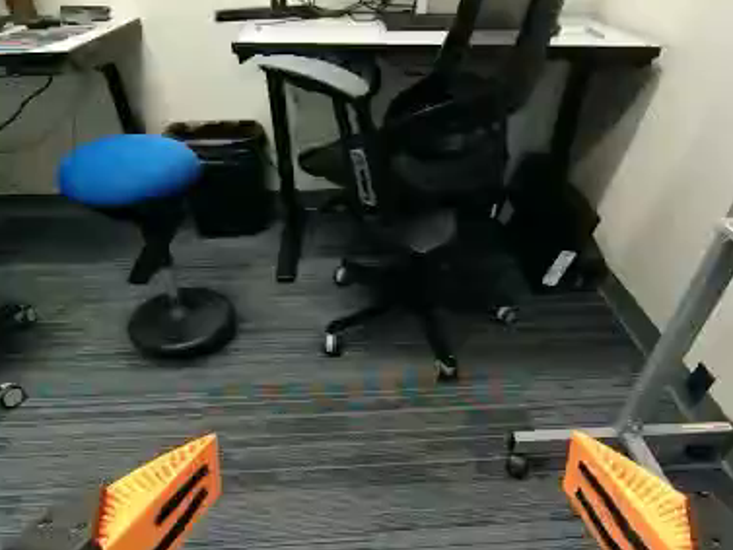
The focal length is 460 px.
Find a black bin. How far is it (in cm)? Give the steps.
Location: (230, 181)
Edge pixels: (216, 120), (228, 236)
Size in the image = √((228 - 216)² + (236 - 120)²) = 117 px
True size ≈ 45.8 cm
Depth = focal length · true size / size in the image = 460 · 45.8 / 117 = 180.1 cm
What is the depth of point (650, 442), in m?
1.104
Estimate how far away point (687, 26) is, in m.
1.263
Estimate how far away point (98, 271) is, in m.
1.770
